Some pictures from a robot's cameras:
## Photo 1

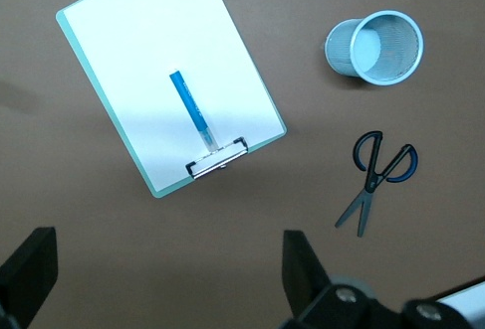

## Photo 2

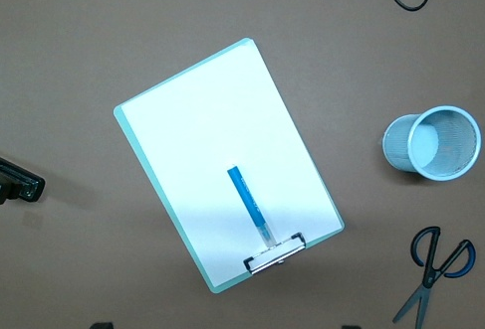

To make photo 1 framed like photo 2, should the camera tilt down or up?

up

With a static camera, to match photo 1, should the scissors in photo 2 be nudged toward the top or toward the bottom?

toward the top

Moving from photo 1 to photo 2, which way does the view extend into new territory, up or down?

up

